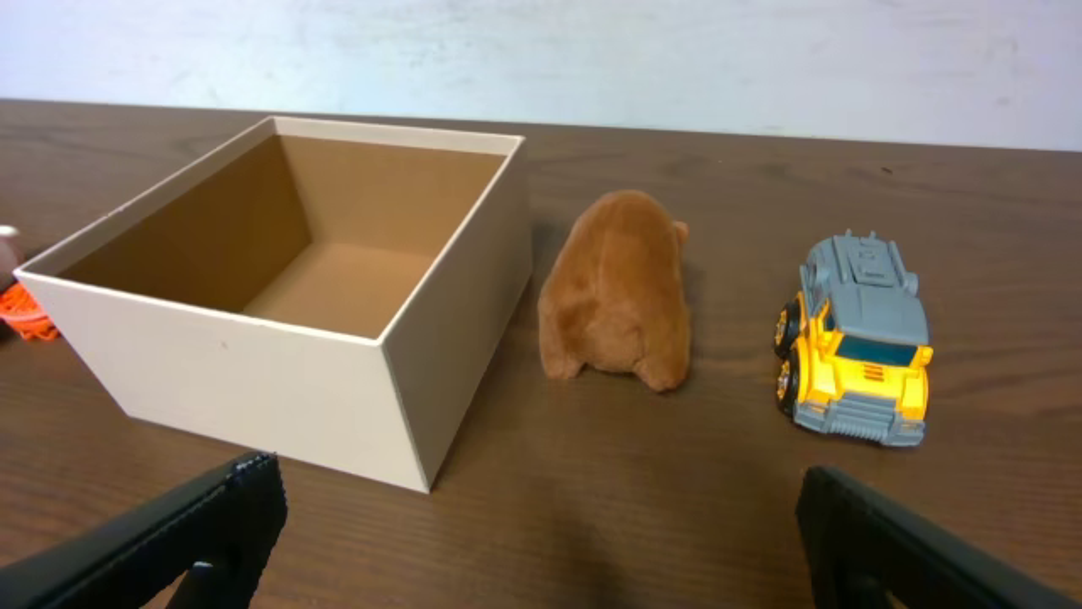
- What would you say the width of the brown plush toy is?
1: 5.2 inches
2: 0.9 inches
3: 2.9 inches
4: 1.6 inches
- 3
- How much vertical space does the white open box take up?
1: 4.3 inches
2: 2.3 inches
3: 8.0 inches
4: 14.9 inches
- 1
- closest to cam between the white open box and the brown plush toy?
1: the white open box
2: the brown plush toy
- 2
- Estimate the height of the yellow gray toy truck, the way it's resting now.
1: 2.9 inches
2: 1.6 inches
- 1
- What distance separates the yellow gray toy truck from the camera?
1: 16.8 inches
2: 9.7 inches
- 2
